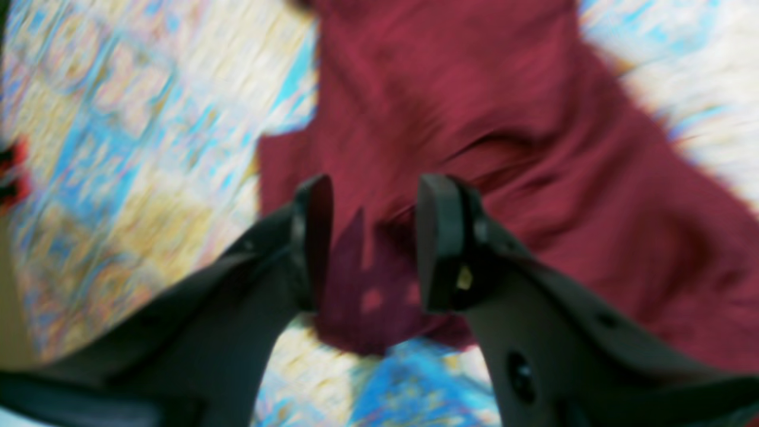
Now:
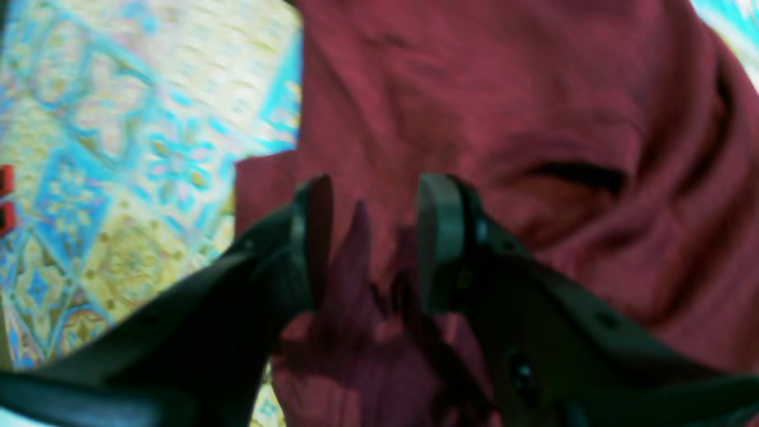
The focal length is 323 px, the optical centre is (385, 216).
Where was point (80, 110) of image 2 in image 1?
[95, 95]
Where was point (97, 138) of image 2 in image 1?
[115, 120]
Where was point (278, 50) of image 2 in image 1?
[290, 48]
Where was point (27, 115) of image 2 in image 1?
[35, 99]
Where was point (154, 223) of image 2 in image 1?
[177, 194]
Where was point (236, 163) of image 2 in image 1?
[254, 141]
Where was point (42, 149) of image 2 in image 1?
[55, 129]
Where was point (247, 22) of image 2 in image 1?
[261, 24]
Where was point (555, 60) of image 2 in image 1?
[504, 64]
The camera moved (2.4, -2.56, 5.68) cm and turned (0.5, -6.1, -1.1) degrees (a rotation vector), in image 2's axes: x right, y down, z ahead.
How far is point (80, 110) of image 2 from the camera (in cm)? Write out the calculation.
Same point in image 1: (95, 95)
Lens distortion: small
Corrected for the turn = (95, 95) rotated by (-0.5, 6.1, 1.1) degrees = (155, 103)
Shift in x = 155 − 80 = 75 px
Pixels from centre = 155 − 385 = -230 px
Depth = (focal length × move right − pixels from centre × move ahead) ÷ shift = (323 × 2.4 − (-230) × 5.68) ÷ 75 = (775.2 − (-1306.4)) ÷ 75 = 2081.6 ÷ 75 = 27.8 cm
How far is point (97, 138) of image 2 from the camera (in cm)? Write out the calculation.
Same point in image 1: (115, 120)
Lens distortion: small
Corrected for the turn = (115, 120) rotated by (-0.5, 6.1, 1.1) degrees = (171, 126)
Shift in x = 171 − 97 = 74 px
Pixels from centre = 171 − 385 = -214 px
Depth = (focal length × move right − pixels from centre × move ahead) ÷ shift = (323 × 2.4 − (-214) × 5.68) ÷ 74 = (775.2 − (-1215.52)) ÷ 74 = 1990.72 ÷ 74 = 26.9 cm
